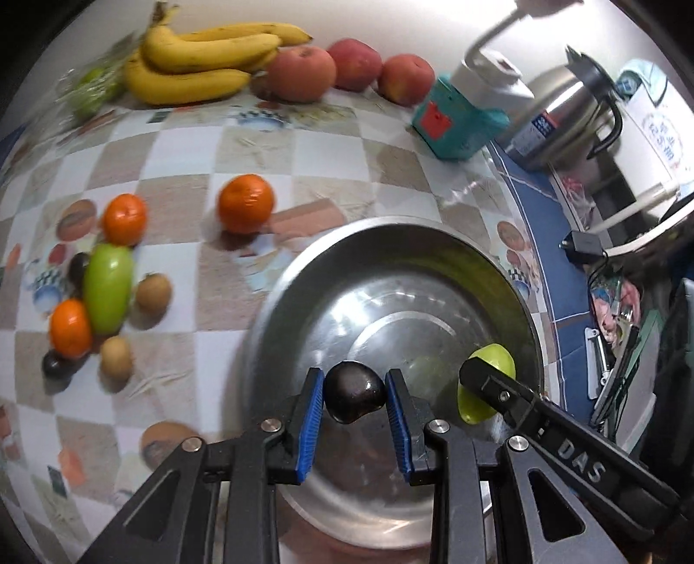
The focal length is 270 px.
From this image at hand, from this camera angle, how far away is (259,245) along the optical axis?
0.17 meters

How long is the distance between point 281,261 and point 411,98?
0.938 ft

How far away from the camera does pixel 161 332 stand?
137 mm

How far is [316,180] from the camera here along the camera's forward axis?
0.654 ft

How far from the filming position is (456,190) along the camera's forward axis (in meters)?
0.26

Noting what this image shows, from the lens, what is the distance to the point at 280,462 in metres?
0.07

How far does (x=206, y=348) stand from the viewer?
0.14m

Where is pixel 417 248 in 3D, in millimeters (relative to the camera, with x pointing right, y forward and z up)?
(49, 191, 42)

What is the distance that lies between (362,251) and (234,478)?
148mm

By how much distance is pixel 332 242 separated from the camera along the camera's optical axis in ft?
0.50

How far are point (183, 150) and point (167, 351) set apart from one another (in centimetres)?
16.7

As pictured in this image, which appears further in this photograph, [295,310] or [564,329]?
[564,329]

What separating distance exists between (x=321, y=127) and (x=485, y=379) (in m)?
0.26

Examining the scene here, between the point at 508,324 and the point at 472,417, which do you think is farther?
the point at 508,324

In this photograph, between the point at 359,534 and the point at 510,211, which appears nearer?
the point at 359,534

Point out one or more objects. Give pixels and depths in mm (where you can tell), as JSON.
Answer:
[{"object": "steel bowl", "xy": [304, 278], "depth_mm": 147}, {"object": "dark plum", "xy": [355, 397], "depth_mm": 113}, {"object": "teal box", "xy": [451, 126], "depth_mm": 223}, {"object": "steel kettle", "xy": [560, 122]}]

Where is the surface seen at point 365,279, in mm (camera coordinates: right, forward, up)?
(10, 187, 18)

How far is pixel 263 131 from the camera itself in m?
0.20
